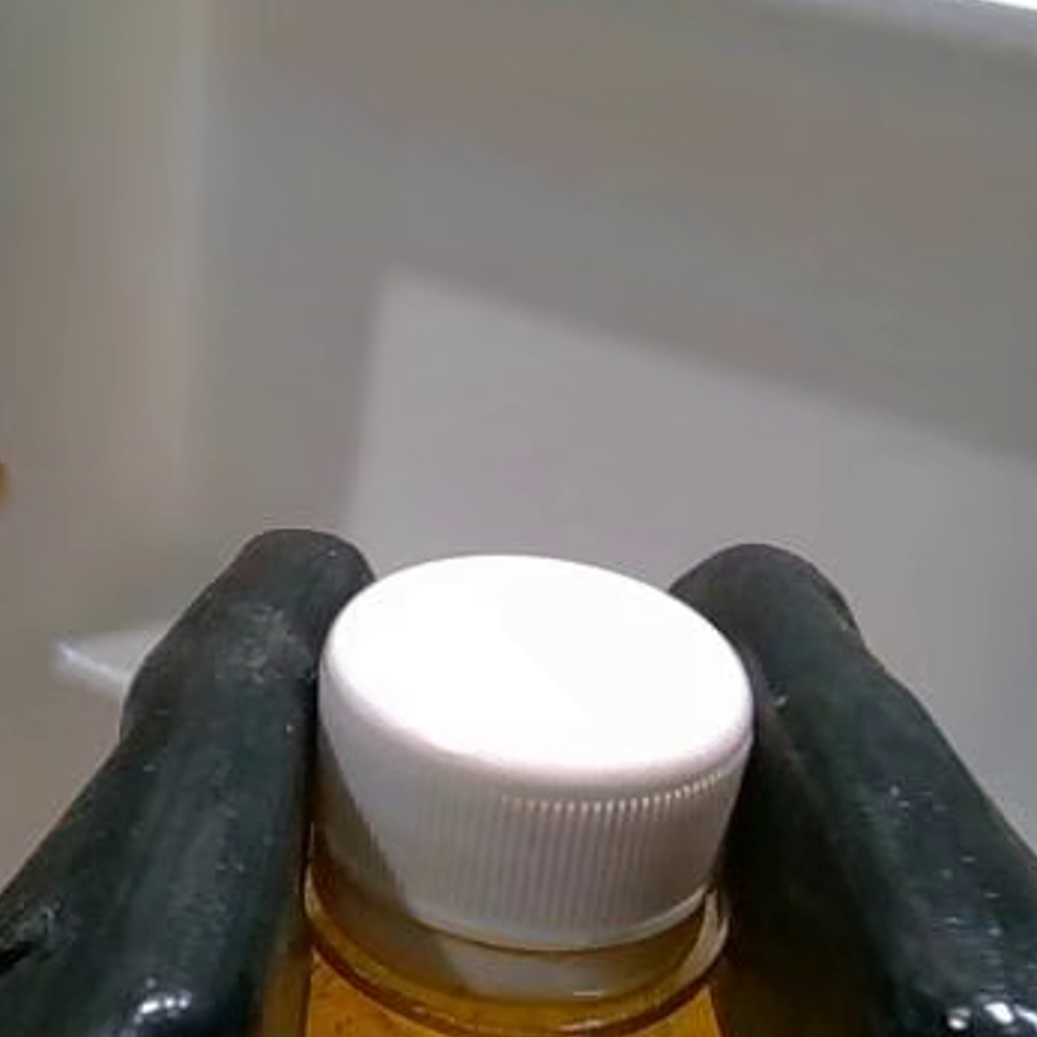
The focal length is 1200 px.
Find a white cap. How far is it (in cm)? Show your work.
Pixel: (536, 724)
Opposite edges: (323, 729), (739, 778)
Span in pixels = sqrt((739 - 323)^2 + (778 - 729)^2) = 419 px
Real span: about 2.5 cm
Distance = focal length * real span / span in pixels = 1200 * 2.5 / 419 = 7.2 cm
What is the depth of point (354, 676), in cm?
7.3
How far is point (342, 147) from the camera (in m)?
0.30
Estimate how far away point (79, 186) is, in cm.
29.1
